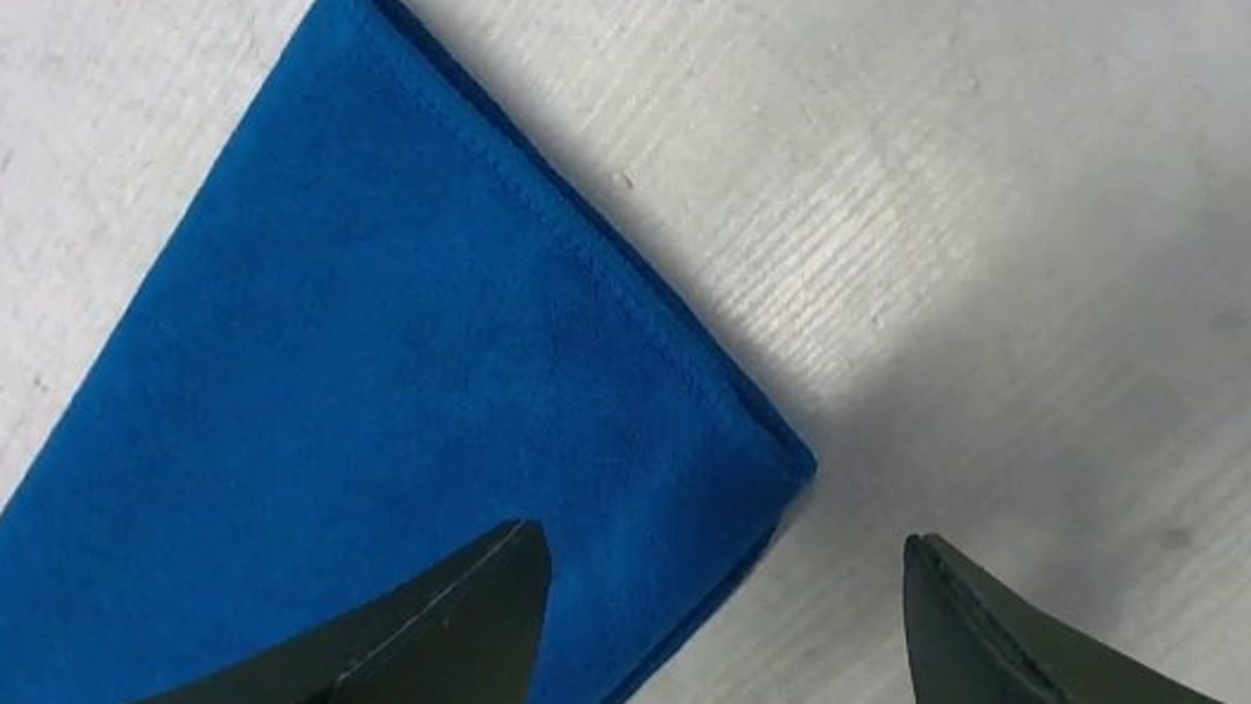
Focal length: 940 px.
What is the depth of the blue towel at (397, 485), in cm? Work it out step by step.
True size: about 15.6 cm
Edges: (123, 317), (669, 651)
Apparent size = sqrt((669 - 123)^2 + (651 - 317)^2) = 640 px
Depth = focal length * true size / apparent size = 940 * 15.6 / 640 = 22.9 cm
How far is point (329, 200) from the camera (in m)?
0.21
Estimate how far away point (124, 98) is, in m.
0.23
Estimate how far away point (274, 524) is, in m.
0.23
